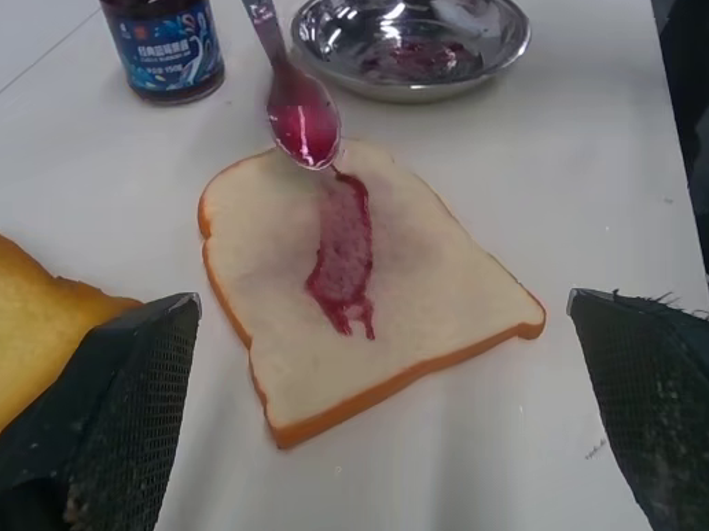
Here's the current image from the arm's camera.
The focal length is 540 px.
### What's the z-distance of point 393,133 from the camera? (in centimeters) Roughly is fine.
29 centimeters

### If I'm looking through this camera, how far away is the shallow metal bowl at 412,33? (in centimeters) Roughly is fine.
35 centimeters

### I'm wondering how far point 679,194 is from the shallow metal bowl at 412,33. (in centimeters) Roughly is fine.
19 centimeters

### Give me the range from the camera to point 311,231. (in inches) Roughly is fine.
9 inches

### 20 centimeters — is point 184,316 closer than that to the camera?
yes

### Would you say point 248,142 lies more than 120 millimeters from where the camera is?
yes

